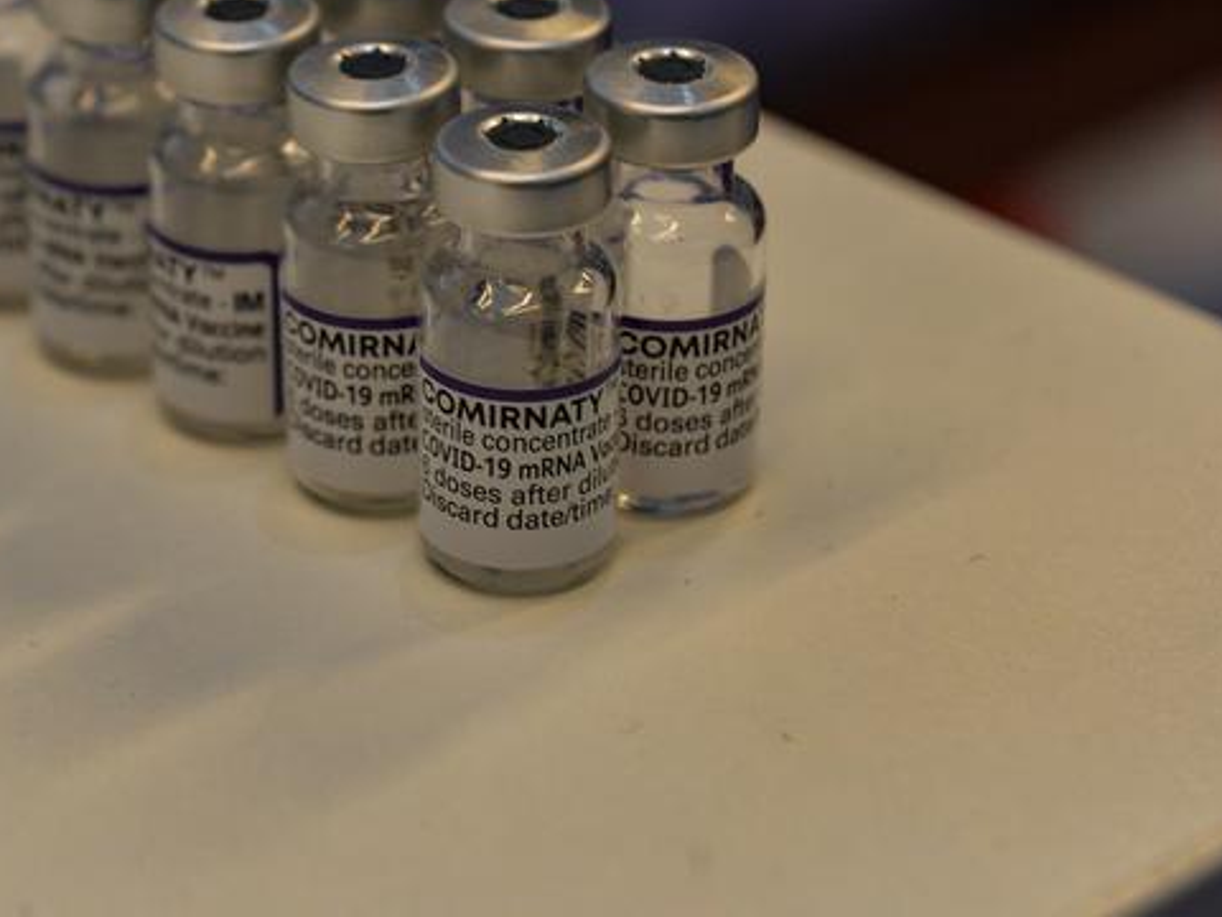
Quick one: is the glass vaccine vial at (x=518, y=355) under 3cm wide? Yes.
